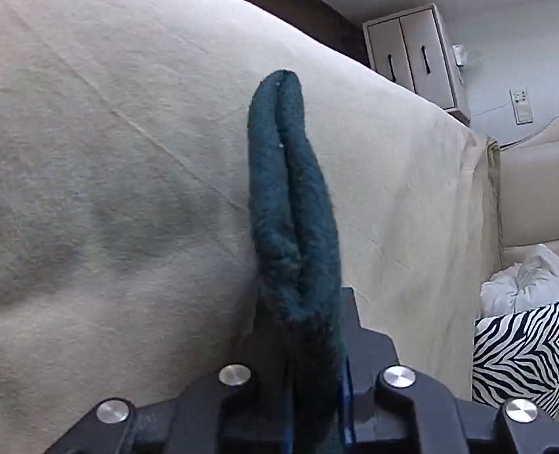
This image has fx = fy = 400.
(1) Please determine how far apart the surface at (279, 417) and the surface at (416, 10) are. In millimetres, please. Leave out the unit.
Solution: 1644
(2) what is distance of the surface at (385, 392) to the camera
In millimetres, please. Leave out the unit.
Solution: 76
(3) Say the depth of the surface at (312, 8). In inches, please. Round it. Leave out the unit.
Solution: 52
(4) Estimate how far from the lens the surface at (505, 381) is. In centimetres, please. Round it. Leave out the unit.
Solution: 69
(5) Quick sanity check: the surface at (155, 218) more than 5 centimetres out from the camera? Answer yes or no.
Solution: yes
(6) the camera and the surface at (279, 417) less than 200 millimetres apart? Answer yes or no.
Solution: yes
